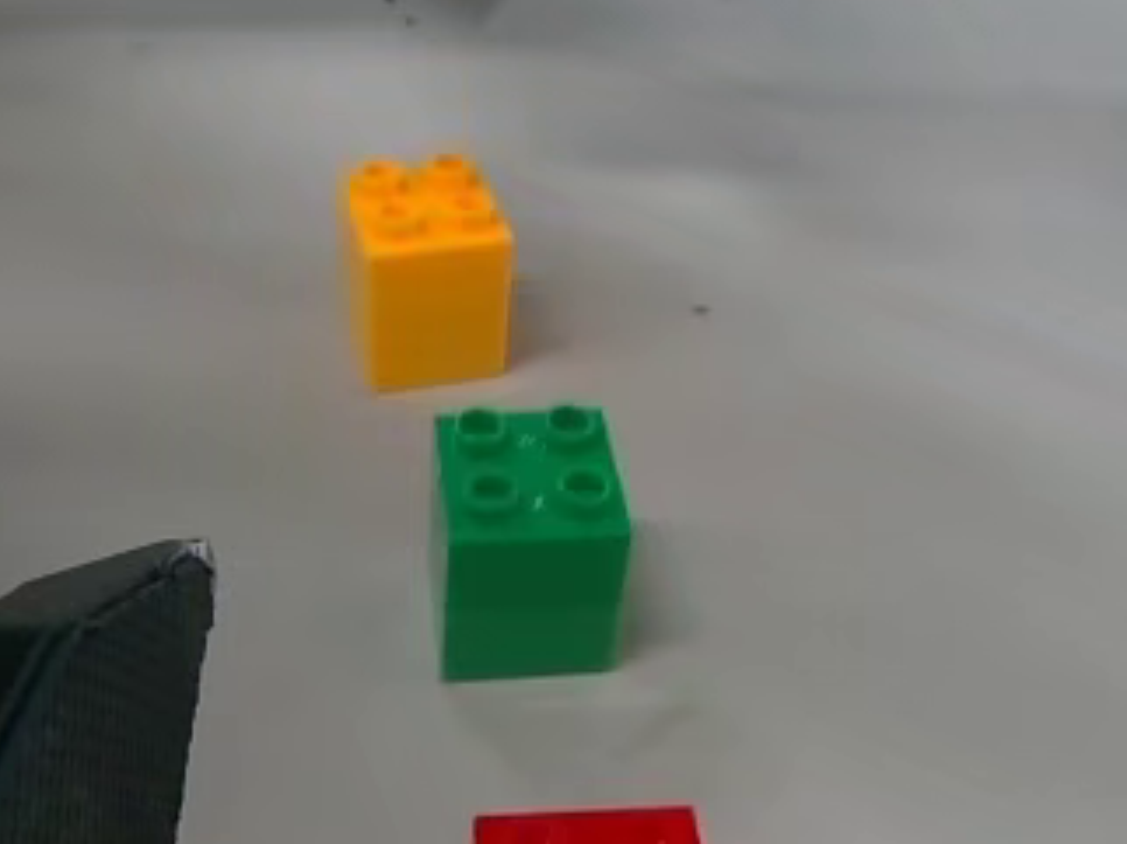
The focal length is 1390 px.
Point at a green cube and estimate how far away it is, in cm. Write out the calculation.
Position in the image: (530, 506)
Edge pixels: (533, 414), (533, 674)
Size in the image = 674 - 414 = 260 px
Real size ≈ 4.5 cm
Depth = focal length * real size / size in the image = 1390 * 4.5 / 260 = 24.1 cm
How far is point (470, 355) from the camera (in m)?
0.298
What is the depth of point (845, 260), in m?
0.349
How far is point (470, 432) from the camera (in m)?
0.240
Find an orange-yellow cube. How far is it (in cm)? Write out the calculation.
Position in the image: (428, 239)
Edge pixels: (421, 164), (443, 384)
Size in the image = sqrt((443 - 421)^2 + (384 - 164)^2) = 221 px
Real size ≈ 4.7 cm
Depth = focal length * real size / size in the image = 1390 * 4.7 / 221 = 29.6 cm
